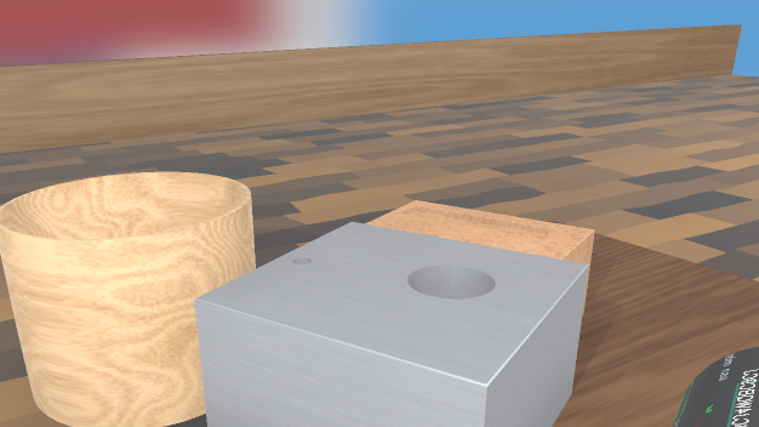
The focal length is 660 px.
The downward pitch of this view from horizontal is 17 deg.
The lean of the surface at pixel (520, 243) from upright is 88 deg.
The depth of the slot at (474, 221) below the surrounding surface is 0.3 centimetres.
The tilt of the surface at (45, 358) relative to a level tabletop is 89 deg.
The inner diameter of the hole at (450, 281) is 3.4 centimetres.
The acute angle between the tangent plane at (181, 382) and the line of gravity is 1 deg.
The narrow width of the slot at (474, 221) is 1.8 centimetres.
